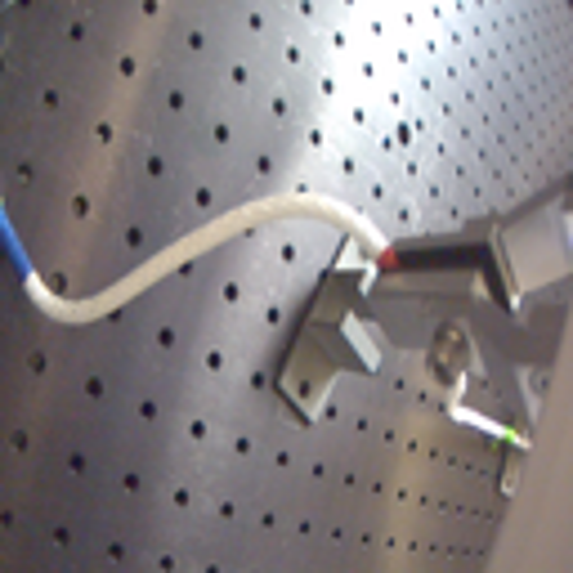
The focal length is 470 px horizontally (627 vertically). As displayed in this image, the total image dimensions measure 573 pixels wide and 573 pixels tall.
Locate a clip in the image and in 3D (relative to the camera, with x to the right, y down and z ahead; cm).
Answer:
[337,342], at (2.3, 1.9, 22.7)

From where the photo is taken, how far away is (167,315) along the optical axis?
7.73 inches

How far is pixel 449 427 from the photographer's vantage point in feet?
1.044

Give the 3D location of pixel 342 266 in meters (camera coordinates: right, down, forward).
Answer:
(0.027, -0.009, 0.249)

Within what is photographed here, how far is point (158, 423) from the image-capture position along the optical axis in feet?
0.636

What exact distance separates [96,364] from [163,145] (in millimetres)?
75

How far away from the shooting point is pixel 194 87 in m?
0.202

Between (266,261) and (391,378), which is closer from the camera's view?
(266,261)

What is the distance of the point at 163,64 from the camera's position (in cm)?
19.3

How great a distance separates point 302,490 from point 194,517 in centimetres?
6.2

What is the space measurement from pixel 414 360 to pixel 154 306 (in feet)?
0.560

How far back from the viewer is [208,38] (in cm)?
20.5

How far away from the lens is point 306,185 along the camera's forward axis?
239 millimetres

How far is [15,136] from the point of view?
0.157 m

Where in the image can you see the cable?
(203,243)

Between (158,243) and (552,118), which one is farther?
(552,118)

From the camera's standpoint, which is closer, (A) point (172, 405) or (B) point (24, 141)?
(B) point (24, 141)

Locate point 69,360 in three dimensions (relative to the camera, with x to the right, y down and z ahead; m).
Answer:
(-0.087, 0.021, 0.172)

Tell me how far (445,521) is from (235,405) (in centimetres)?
19.5
